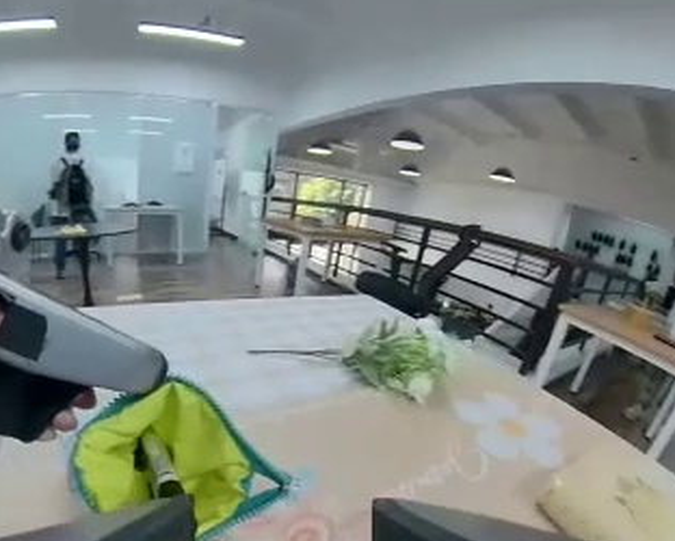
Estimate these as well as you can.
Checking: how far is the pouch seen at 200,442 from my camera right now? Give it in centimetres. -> 13.5 centimetres.
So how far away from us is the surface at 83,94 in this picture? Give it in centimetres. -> 347.8 centimetres.
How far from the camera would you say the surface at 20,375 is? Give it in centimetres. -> 11.2 centimetres.
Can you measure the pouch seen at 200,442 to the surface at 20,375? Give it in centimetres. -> 10.2 centimetres.
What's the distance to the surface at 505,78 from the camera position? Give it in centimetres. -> 246.1 centimetres.
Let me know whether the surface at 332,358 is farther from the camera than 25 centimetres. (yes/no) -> Yes.
